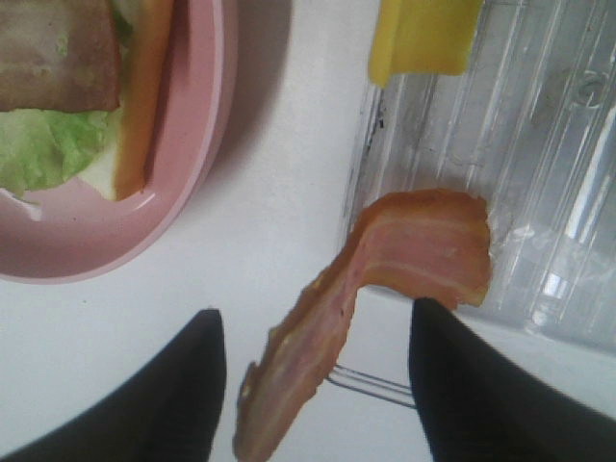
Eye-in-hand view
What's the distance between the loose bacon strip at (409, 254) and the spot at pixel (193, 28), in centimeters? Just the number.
11.3
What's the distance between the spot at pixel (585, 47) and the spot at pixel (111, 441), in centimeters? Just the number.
16.8
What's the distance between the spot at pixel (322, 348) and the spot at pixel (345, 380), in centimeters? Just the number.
11.7
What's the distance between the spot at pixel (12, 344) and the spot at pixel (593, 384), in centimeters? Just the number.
28.5
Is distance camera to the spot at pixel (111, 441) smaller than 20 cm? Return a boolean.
true
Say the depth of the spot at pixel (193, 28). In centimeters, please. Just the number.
17.4
